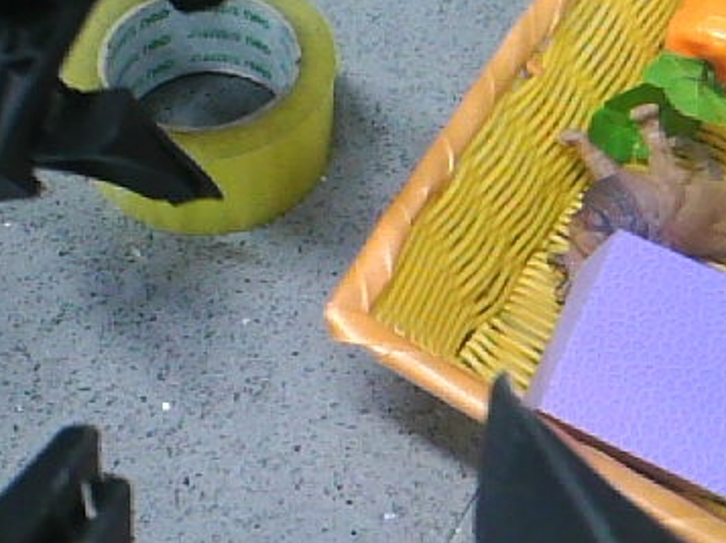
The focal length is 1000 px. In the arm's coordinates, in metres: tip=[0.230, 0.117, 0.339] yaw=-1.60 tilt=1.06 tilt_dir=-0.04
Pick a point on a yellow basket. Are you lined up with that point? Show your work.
Yellow basket: at (444, 295)
Going straight down, the gripper lands: below the picture
Gap right in the picture ≈ 0.055 m
Gap up in the picture ≈ 0.154 m
Picture right, in the arm's axes = (cos(yaw), sin(yaw)) = (cos(-1.60), sin(-1.60)) = (-0.029, -1.000)
Picture up, in the arm's axes = (-sin(yaw), cos(yaw)) = (1.000, -0.029)
Move = gap right × picture right + gap up × picture up = 0.055 × (-0.029, -1.000) + 0.154 × (1.000, -0.029) = (0.152, -0.059) m
New position = tip + move = (0.230, 0.117) + (0.152, -0.059) = (0.382, 0.058) m
Length of the move = √(0.152² + (-0.059)²) = 0.163 m
Lined up (within 0.02 m)? 0.163 ≥ 0.02, so no
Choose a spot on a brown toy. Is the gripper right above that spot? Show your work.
Brown toy: at (698, 210)
Going straight down, the gripper lands: below the picture
Gap right in the picture ≈ 0.151 m
Gap up in the picture ≈ 0.188 m
Picture right, in the arm's axes = (cos(yaw), sin(yaw)) = (cos(-1.60), sin(-1.60)) = (-0.029, -1.000)
Picture up, in the arm's axes = (-sin(yaw), cos(yaw)) = (1.000, -0.029)
Move = gap right × picture right + gap up × picture up = 0.151 × (-0.029, -1.000) + 0.188 × (1.000, -0.029) = (0.184, -0.156) m
New position = tip + move = (0.230, 0.117) + (0.184, -0.156) = (0.414, -0.039) m
Length of the move = √(0.184² + (-0.156)²) = 0.241 m
Lined up (within 0.02 m)? 0.241 ≥ 0.02, so no
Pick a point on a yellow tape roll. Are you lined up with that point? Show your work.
Yellow tape roll: at (269, 37)
Going straight down, the gripper lands: below the picture
Gap right in the picture ≈ -0.007 m
Gap up in the picture ≈ 0.285 m
Picture right, in the arm's axes = (cos(yaw), sin(yaw)) = (cos(-1.60), sin(-1.60)) = (-0.029, -1.000)
Picture up, in the arm's axes = (-sin(yaw), cos(yaw)) = (1.000, -0.029)
Move = gap right × picture right + gap up × picture up = -0.007 × (-0.029, -1.000) + 0.285 × (1.000, -0.029) = (0.285, -0.001) m
New position = tip + move = (0.230, 0.117) + (0.285, -0.001) = (0.515, 0.116) m
Length of the move = √(0.285² + (-0.001)²) = 0.285 m
Lined up (within 0.02 m)? 0.285 ≥ 0.02, so no
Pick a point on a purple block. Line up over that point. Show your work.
Purple block: at (672, 360)
Going straight down, the gripper lands: below the picture
Gap right in the picture ≈ 0.110 m
Gap up in the picture ≈ 0.104 m
Picture right, in the arm's axes = (cos(yaw), sin(yaw)) = (cos(-1.60), sin(-1.60)) = (-0.029, -1.000)
Picture up, in the arm's axes = (-sin(yaw), cos(yaw)) = (1.000, -0.029)
Move = gap right × picture right + gap up × picture up = 0.110 × (-0.029, -1.000) + 0.104 × (1.000, -0.029) = (0.101, -0.113) m
New position = tip + move = (0.230, 0.117) + (0.101, -0.113) = (0.331, 0.004) m
Length of the move = √(0.101² + (-0.113)²) = 0.152 m
Lined up before the move (within 0.02 m)? 0.152 ≥ 0.02, so no
